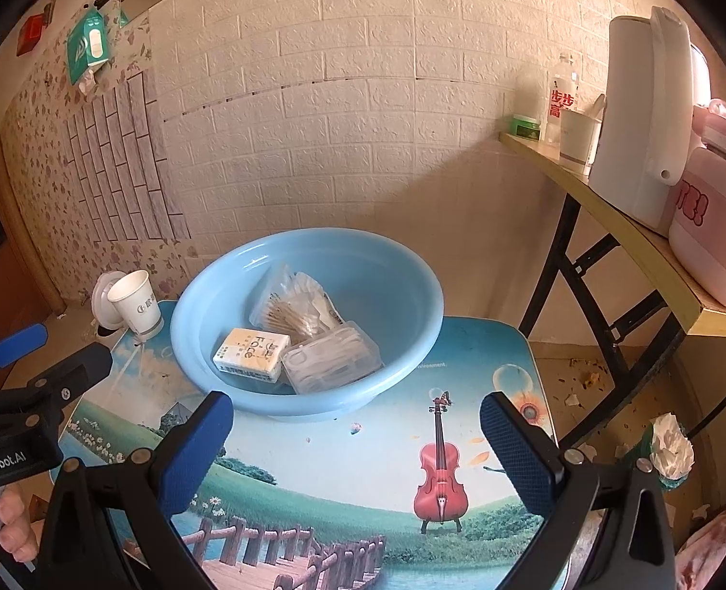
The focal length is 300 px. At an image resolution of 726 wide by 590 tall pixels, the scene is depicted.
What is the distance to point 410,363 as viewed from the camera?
19.9 cm

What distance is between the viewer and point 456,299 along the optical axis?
34.03 inches

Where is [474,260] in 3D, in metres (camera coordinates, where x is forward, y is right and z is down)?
(0.772, 0.308, -0.096)

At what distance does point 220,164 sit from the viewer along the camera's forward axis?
0.684 m

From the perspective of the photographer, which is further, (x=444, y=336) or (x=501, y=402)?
(x=444, y=336)

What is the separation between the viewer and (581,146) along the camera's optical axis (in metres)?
0.273

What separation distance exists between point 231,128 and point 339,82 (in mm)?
300

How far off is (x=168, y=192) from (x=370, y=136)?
0.650 meters

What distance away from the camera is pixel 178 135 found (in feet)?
2.057

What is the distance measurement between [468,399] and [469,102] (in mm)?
601

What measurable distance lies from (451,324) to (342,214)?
1.585 feet

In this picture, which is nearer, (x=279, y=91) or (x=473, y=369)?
(x=473, y=369)

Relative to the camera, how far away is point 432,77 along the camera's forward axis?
496 millimetres

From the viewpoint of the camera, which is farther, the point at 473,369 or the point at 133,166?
the point at 133,166

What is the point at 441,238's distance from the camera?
2.462 ft

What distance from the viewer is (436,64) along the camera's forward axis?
47.4 cm

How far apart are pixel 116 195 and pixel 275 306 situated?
3.339 ft

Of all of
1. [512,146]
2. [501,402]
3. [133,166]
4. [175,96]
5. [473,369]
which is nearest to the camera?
[501,402]

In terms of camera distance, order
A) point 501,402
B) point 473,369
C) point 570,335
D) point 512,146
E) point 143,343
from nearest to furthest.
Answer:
1. point 501,402
2. point 473,369
3. point 143,343
4. point 512,146
5. point 570,335

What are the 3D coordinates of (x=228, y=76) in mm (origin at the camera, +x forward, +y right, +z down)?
(522, -326, -546)

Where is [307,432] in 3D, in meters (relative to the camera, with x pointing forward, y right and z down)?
(0.254, -0.052, 0.130)

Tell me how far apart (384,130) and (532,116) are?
35.4cm

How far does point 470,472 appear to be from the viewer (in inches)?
8.45
